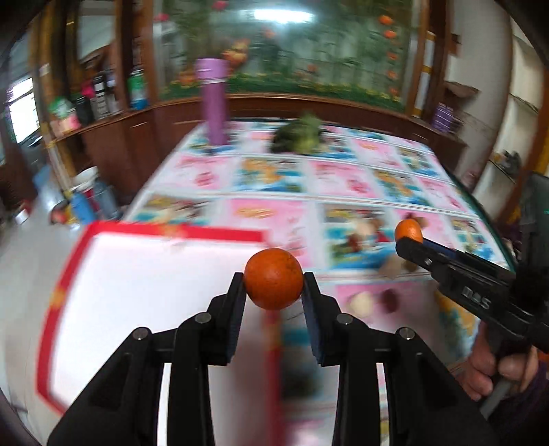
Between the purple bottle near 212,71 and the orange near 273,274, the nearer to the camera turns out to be the orange.
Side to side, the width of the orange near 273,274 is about 32 mm.
